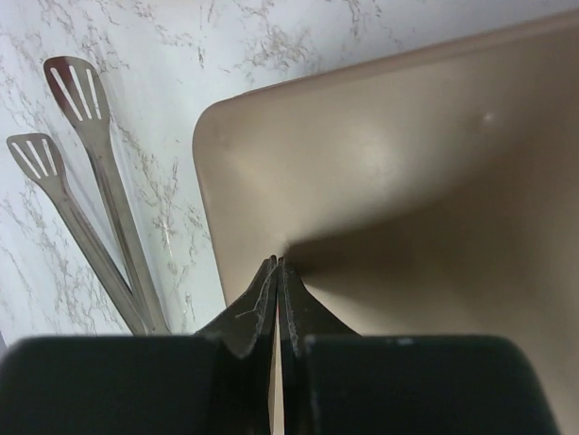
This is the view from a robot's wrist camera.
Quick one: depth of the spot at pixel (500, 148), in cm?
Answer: 12.3 centimeters
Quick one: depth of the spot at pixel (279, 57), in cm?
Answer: 20.9 centimeters
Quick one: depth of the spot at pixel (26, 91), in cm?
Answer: 40.6 centimeters
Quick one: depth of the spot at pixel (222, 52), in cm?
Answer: 23.2 centimeters
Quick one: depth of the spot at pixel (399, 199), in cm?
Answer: 13.7 centimeters
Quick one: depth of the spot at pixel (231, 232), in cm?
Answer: 16.4 centimeters
